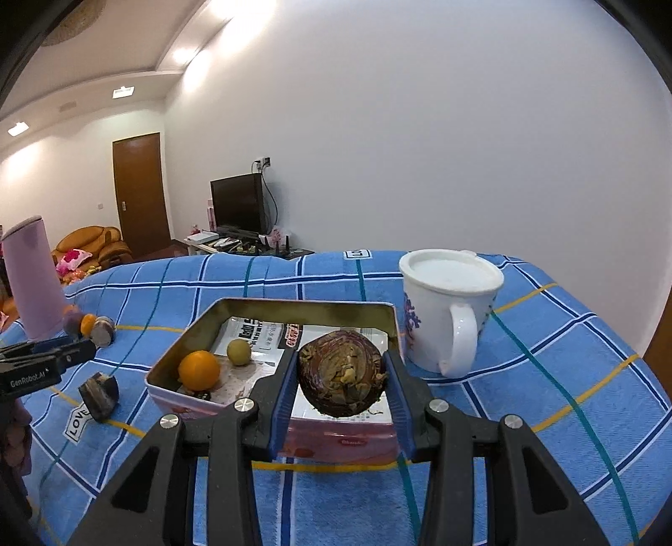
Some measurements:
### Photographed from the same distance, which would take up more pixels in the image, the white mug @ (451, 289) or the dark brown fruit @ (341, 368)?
the white mug

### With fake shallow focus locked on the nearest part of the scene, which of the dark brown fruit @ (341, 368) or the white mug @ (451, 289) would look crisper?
the dark brown fruit

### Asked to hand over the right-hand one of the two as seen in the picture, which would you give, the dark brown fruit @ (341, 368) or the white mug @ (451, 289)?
the white mug

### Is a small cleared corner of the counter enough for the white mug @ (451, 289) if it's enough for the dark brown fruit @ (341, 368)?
no

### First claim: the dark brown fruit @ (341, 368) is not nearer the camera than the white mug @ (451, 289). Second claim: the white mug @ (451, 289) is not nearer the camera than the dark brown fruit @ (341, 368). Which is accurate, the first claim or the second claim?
the second claim

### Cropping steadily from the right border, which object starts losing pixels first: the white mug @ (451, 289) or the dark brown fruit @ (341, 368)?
the white mug

